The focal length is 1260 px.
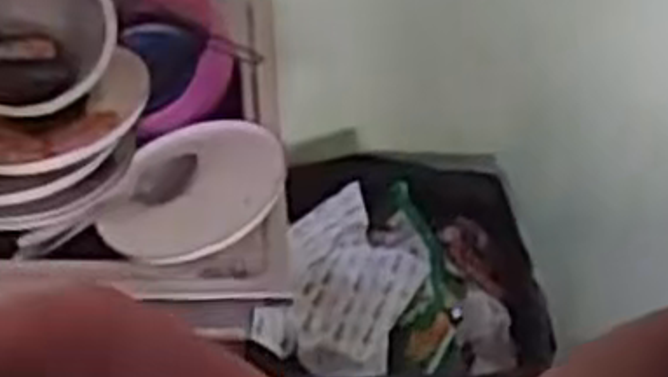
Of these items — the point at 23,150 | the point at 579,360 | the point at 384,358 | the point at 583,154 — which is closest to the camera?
the point at 579,360

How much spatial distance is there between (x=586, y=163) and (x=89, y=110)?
67.2 cm

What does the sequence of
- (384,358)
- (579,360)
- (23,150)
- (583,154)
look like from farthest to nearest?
1. (583,154)
2. (384,358)
3. (23,150)
4. (579,360)

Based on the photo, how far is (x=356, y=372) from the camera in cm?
136.9

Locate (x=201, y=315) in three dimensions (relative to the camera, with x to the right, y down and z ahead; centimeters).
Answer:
(-11.3, 10.8, 108.7)

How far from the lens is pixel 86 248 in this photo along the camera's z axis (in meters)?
1.11

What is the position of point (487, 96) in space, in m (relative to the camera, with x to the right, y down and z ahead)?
(0.173, -0.103, 1.424)

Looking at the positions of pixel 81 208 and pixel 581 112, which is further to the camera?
pixel 581 112

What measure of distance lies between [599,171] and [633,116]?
0.08 m

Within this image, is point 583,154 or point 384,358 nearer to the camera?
point 384,358

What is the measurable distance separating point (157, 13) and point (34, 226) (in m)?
0.29

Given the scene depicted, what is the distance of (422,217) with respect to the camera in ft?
4.87

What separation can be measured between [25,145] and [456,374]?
1.809ft

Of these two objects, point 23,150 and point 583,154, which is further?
point 583,154

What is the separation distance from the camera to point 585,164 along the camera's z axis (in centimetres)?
154.1

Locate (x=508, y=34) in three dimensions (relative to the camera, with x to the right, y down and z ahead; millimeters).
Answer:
(187, -165, 1358)

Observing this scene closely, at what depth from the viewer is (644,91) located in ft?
4.92

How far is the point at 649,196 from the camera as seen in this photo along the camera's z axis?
1.58m

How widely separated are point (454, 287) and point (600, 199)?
25.6cm

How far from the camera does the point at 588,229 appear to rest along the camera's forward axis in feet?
5.12

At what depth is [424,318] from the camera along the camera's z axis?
140.3 centimetres

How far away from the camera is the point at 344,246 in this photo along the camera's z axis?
1.40m

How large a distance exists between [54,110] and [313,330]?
0.41 metres
